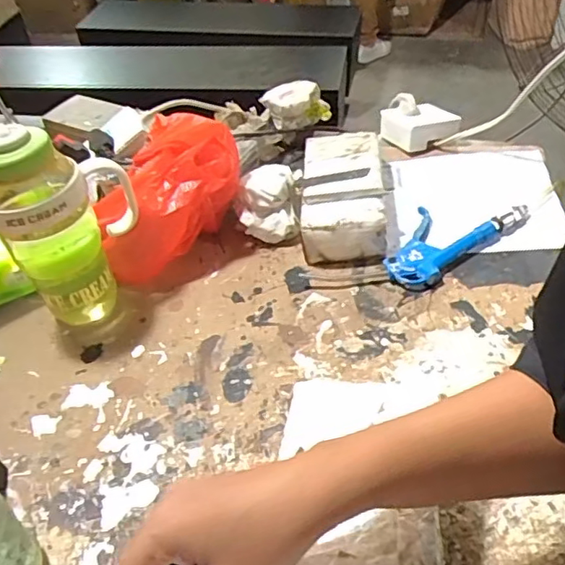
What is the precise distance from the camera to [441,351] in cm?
56.6

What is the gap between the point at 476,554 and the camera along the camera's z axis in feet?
1.42

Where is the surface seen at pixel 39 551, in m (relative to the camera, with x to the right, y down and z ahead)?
(-0.195, 0.216, 0.463)

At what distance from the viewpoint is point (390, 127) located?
0.83 metres

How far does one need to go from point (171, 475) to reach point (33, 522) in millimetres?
123

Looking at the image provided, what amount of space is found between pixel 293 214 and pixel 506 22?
1.97 metres

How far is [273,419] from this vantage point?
548 mm

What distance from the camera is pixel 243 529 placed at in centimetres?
29.1

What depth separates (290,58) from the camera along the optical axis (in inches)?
57.43

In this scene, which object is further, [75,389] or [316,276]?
[316,276]

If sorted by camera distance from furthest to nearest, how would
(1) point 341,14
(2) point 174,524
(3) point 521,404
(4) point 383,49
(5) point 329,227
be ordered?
(4) point 383,49 → (1) point 341,14 → (5) point 329,227 → (3) point 521,404 → (2) point 174,524

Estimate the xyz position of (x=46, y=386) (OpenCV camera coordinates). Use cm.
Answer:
(-24.8, 11.0, 60.7)

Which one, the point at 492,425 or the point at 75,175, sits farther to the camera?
the point at 75,175

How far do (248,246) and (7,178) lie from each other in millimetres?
287

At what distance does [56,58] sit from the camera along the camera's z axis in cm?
177.8

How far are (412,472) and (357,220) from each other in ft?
1.25

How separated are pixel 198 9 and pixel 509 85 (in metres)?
1.27

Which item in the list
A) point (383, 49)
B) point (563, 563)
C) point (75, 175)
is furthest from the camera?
point (383, 49)

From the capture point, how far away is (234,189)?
716mm

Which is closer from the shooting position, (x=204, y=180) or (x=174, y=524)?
(x=174, y=524)

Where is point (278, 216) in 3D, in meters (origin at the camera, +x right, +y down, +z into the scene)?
(-0.005, -0.081, 0.706)

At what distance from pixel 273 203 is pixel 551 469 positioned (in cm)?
45.5

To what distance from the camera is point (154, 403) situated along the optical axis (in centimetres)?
57.9
